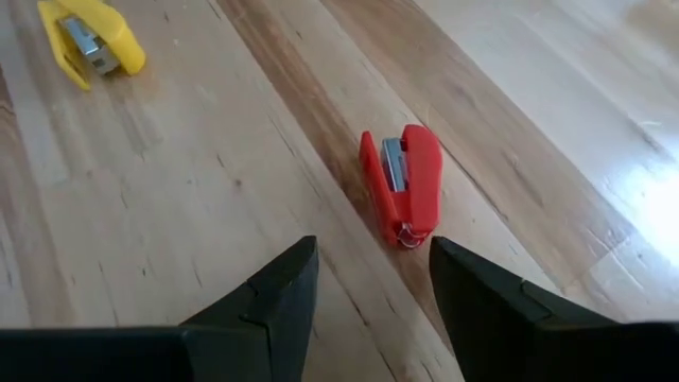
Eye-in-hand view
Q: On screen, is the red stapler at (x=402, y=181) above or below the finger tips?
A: above
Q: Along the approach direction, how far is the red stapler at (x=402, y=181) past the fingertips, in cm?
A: 0.7 centimetres
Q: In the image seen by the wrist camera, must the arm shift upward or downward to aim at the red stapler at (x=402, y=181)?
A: up
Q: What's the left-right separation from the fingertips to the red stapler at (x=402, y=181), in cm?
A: right 0.7 centimetres
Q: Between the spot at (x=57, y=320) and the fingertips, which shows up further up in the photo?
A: the fingertips
